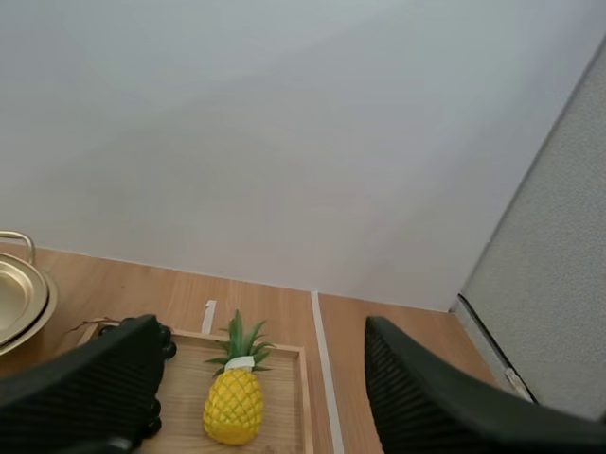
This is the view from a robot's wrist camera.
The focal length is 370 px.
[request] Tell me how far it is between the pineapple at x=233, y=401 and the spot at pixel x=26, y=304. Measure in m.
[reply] 0.237
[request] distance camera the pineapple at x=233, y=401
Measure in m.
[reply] 0.342
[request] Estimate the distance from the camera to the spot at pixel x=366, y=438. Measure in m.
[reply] 0.414
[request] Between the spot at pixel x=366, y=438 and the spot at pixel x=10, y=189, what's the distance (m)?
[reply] 0.567
